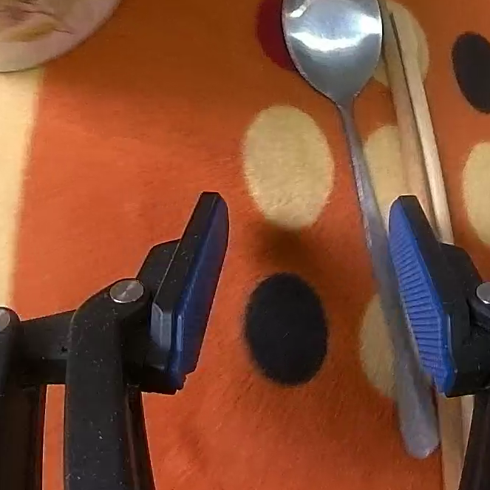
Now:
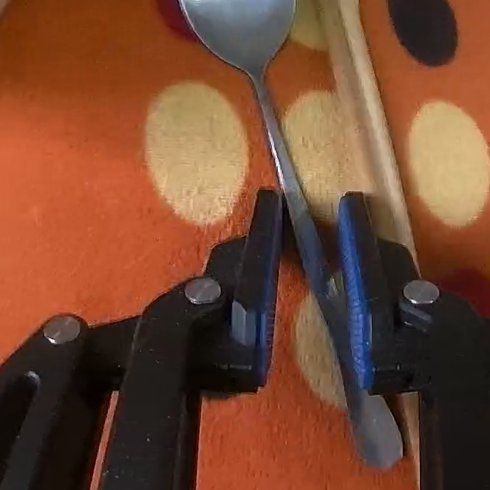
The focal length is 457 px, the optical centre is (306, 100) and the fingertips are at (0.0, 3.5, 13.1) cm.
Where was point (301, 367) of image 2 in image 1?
[362, 362]
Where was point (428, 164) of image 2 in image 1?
[476, 195]
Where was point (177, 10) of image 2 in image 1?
[278, 41]
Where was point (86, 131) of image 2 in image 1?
[184, 138]
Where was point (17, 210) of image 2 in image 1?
[113, 203]
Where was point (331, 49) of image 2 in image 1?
[394, 87]
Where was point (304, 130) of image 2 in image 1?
[380, 157]
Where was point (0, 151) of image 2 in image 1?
[98, 146]
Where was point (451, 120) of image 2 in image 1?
out of view
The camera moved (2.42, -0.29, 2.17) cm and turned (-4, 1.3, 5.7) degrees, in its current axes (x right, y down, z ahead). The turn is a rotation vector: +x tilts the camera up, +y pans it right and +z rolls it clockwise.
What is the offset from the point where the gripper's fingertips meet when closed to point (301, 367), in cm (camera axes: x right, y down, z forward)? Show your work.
Same point in image 1: (362, 362)
Lens distortion: too large to triangulate
Depth ≈ 11.2 cm
Right of the camera ≈ -0.1 cm
Down from the camera ≈ 7.5 cm
Offset = (right, down, depth) − fingertips = (-0.1, 7.5, 11.2) − (0.0, 3.5, 13.1) = (-0.1, 4.0, -1.9) cm
Between the fingers? no
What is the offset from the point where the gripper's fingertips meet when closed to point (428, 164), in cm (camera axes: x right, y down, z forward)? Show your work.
Same point in image 1: (476, 195)
Lens distortion: too large to triangulate
Depth ≈ 14.1 cm
Right of the camera = (x − centre x) × depth ÷ focal length = (428 − 306) × 14.1 ÷ 457 = 3.8 cm
Down from the camera = (y − centre y) × depth ÷ focal length = (164 − 100) × 14.1 ÷ 457 = 2.0 cm
Offset = (right, down, depth) − fingertips = (3.8, 2.0, 14.1) − (0.0, 3.5, 13.1) = (3.8, -1.5, 1.0) cm
Between the fingers? maybe
